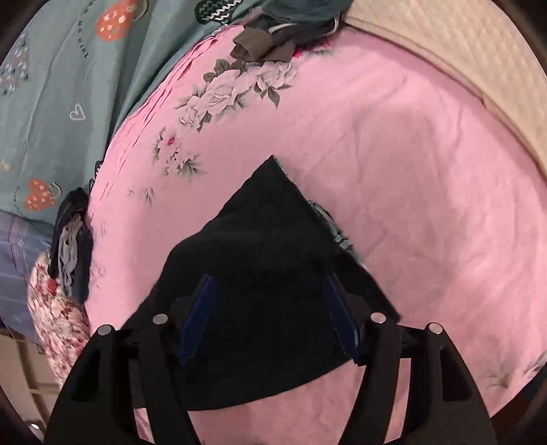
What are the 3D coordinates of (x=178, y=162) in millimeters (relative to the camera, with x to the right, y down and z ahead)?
(-145, -98, 301)

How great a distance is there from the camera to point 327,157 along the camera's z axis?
19.4cm

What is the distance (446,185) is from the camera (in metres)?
0.136

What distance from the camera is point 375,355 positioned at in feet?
0.175

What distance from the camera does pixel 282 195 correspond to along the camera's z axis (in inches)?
8.00

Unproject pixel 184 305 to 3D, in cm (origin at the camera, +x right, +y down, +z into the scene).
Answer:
(-3.8, 3.6, 8.4)

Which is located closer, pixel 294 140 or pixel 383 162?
pixel 383 162

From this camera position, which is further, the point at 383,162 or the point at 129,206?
the point at 129,206

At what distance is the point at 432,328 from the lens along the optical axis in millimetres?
61

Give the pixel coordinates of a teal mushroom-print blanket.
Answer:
[61,85]

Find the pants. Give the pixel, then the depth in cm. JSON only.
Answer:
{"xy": [267, 223], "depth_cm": 20.4}

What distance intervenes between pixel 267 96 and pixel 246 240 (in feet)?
0.631

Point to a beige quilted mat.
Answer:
[461, 51]

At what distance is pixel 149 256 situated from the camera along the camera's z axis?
302 mm

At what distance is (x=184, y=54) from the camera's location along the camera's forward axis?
32.8 centimetres

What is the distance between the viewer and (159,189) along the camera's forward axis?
12.36 inches

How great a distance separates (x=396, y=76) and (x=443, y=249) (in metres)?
0.204

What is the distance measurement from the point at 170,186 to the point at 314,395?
337 millimetres

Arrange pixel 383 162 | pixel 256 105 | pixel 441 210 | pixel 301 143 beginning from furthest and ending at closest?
1. pixel 256 105
2. pixel 301 143
3. pixel 383 162
4. pixel 441 210

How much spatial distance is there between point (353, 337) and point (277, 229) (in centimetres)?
13.6
